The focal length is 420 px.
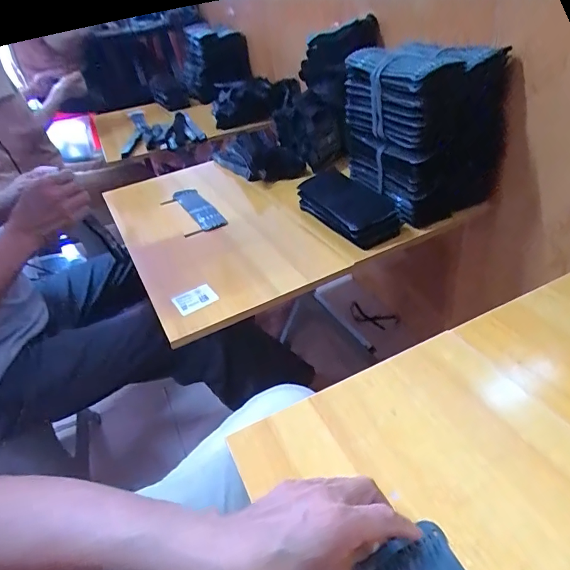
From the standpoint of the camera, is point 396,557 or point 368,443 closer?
point 396,557

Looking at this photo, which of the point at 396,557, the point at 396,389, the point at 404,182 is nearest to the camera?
the point at 396,557

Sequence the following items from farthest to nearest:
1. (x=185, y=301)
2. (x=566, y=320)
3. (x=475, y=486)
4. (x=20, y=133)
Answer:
1. (x=20, y=133)
2. (x=185, y=301)
3. (x=566, y=320)
4. (x=475, y=486)

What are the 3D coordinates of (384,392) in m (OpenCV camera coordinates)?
(0.106, 0.115, 0.451)

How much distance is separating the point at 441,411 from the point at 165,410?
78.3 cm

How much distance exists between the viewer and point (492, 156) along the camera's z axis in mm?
714

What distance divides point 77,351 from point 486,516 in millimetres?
640

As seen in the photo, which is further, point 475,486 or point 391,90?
point 391,90

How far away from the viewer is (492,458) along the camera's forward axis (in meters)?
0.399

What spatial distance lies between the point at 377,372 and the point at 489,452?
0.431 feet

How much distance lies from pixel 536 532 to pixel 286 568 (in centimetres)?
21.7

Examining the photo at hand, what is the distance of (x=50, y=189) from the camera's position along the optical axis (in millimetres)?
650

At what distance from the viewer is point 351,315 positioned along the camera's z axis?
1330mm

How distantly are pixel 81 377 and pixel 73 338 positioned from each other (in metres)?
0.068

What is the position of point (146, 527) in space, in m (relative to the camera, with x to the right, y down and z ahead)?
(-0.100, 0.174, 0.305)

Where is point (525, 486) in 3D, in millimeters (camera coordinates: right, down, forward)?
(213, 179, 376)

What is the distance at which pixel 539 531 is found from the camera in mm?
346

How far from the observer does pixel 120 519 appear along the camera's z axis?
309mm

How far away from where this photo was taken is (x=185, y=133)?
1253 millimetres

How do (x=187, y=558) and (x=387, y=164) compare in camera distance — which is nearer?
(x=187, y=558)

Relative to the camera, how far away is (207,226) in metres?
0.851

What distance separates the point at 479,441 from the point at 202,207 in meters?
0.664

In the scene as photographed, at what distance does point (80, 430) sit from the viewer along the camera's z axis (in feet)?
3.622
